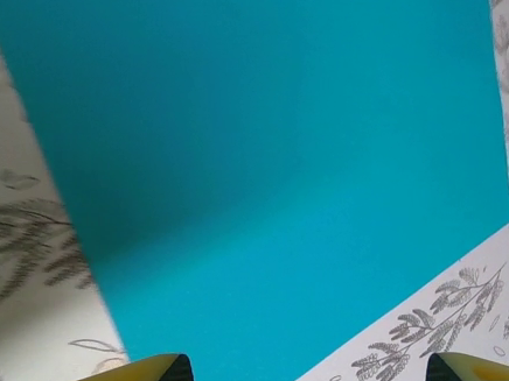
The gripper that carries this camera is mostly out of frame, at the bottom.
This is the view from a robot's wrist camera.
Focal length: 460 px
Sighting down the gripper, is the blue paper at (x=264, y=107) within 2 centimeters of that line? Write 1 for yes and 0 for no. 0
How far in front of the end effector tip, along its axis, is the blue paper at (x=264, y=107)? About 7.1 centimeters
